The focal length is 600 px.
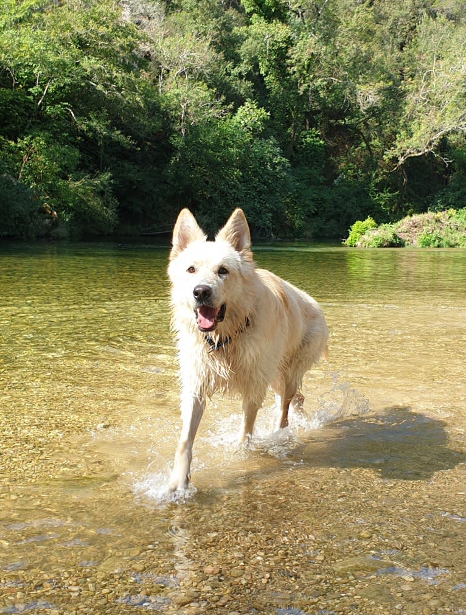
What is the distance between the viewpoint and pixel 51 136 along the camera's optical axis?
96.8ft

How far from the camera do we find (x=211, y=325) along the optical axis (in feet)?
12.8

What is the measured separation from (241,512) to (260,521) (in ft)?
0.52

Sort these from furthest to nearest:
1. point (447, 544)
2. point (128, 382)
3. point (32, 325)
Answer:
point (32, 325)
point (128, 382)
point (447, 544)

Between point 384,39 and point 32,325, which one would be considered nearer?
point 32,325

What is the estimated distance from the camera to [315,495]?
3.53 meters

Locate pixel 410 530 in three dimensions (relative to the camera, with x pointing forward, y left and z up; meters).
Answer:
(3.04, -0.90, -1.13)

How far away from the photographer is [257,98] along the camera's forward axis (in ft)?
143

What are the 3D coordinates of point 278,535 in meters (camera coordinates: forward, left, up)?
(2.99, -0.23, -1.15)

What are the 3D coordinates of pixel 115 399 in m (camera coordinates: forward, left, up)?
(5.35, 1.05, -0.83)

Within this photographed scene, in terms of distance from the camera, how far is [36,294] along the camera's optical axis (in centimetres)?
1106

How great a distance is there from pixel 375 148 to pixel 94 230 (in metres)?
25.3

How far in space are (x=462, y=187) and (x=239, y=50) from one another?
20.0 metres

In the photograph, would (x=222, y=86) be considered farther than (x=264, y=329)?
Yes

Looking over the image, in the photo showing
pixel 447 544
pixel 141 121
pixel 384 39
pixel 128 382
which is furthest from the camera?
pixel 384 39

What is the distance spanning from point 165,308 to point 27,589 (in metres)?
7.77

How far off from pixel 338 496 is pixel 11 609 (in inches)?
74.8

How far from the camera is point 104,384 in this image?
19.0 feet

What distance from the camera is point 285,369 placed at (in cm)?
511

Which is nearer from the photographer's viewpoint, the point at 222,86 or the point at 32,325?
the point at 32,325

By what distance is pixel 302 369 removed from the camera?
5.27 m

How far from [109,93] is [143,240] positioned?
7.73 metres

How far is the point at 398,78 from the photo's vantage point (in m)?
46.2
